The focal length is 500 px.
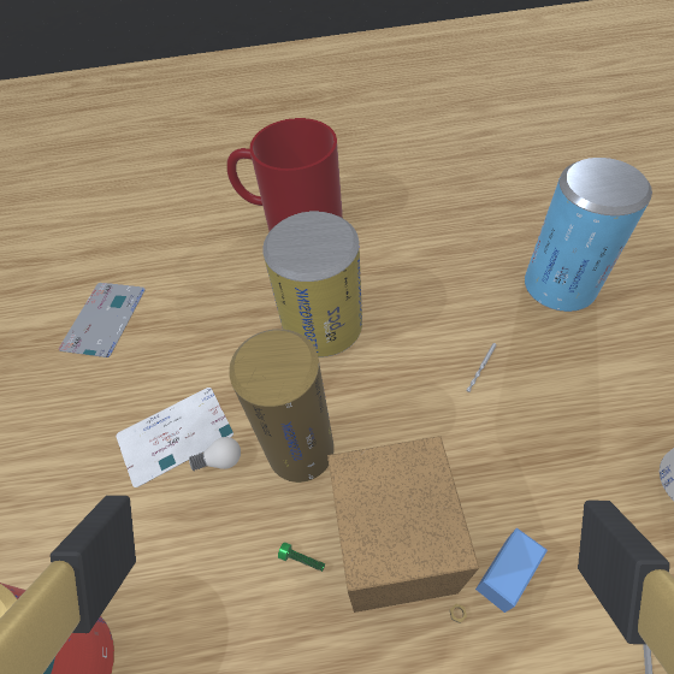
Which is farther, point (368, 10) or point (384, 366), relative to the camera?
point (368, 10)

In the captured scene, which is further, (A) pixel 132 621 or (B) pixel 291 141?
(B) pixel 291 141

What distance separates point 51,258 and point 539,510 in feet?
1.77

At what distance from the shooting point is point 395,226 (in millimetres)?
542

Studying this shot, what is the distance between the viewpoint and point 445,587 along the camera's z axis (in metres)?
0.30

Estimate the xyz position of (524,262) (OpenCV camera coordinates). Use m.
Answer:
(0.186, -0.074, 0.500)

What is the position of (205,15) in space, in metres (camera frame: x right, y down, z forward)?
(-0.600, -1.467, 2.290)

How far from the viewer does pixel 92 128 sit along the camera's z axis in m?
0.69

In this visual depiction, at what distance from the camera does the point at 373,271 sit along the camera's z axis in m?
0.51

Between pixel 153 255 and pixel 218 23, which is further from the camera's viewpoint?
pixel 218 23

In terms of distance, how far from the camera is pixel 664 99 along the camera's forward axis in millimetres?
643

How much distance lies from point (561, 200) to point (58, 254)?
0.51 metres

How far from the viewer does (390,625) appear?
328 mm

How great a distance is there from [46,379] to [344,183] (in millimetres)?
374

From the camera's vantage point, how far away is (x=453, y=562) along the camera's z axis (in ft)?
0.87

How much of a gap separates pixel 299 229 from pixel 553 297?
0.773ft

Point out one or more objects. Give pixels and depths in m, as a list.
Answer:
- bulb (217, 455): 0.380 m
- box (400, 524): 0.279 m
- bolt (299, 557): 0.348 m
- can (284, 402): 0.280 m
- nut (463, 613): 0.325 m
- block (512, 571): 0.312 m

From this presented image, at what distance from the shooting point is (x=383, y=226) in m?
0.54
